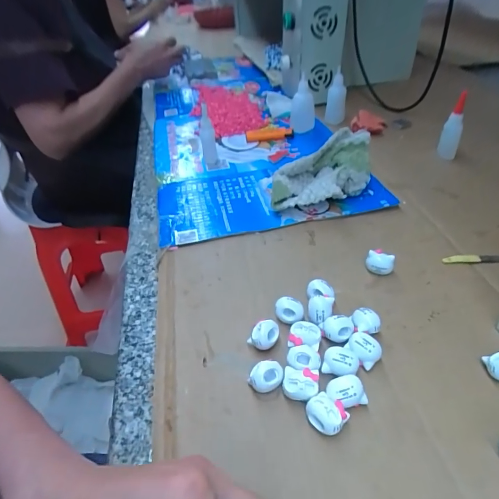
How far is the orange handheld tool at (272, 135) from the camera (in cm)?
61.6
